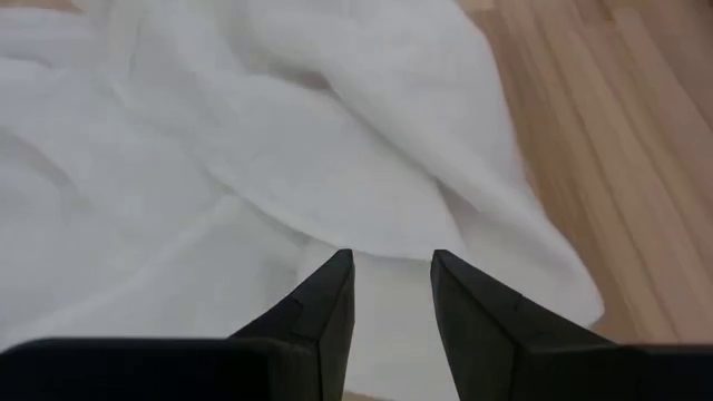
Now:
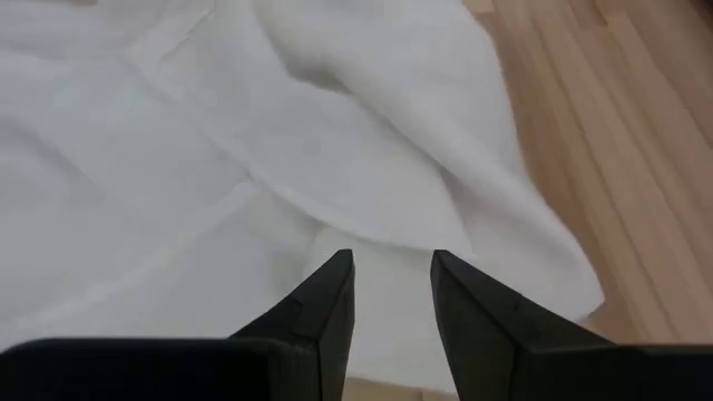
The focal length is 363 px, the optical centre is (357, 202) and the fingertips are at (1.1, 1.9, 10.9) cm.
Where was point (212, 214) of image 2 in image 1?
[195, 230]
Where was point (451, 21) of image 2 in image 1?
[444, 25]
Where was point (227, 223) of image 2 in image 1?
[211, 239]
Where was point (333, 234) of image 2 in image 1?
[316, 249]
